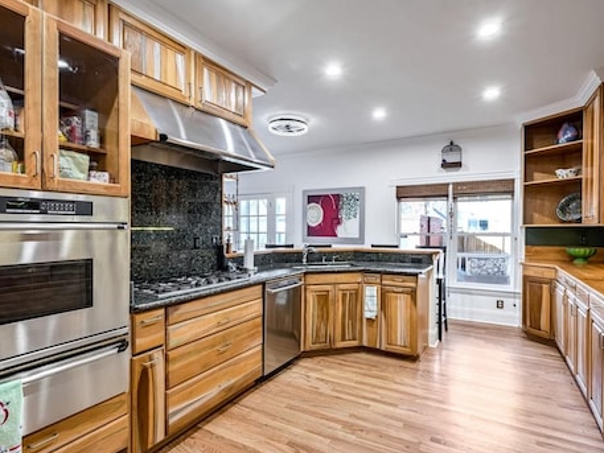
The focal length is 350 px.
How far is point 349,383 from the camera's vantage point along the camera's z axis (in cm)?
293

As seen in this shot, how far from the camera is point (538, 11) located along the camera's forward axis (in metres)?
2.26

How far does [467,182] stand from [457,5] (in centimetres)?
328

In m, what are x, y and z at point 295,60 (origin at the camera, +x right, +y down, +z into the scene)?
(-0.05, -1.44, 3.03)

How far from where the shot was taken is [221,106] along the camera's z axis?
9.66 feet

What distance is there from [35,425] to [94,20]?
7.04 feet

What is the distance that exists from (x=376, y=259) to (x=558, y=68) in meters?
2.57

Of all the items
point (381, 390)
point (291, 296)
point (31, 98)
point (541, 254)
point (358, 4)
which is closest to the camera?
point (31, 98)

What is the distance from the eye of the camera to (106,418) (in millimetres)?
1786

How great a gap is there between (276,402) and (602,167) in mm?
3793

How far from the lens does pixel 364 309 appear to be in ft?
11.9

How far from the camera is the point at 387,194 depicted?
5784 mm

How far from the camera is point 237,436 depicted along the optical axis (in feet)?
7.25

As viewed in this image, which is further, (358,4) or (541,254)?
(541,254)

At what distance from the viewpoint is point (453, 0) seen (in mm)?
2168

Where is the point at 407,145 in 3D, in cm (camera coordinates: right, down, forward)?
(174, -131, 560)

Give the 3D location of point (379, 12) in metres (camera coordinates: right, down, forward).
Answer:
(0.53, -1.43, 2.32)

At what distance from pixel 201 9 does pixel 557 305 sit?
430 centimetres

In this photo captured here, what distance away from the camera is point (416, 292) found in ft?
11.0

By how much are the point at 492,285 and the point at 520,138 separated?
6.93 feet

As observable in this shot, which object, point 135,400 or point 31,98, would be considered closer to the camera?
point 31,98

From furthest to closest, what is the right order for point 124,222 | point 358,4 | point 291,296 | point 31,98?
point 291,296
point 358,4
point 124,222
point 31,98

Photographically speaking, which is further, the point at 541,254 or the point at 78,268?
the point at 541,254
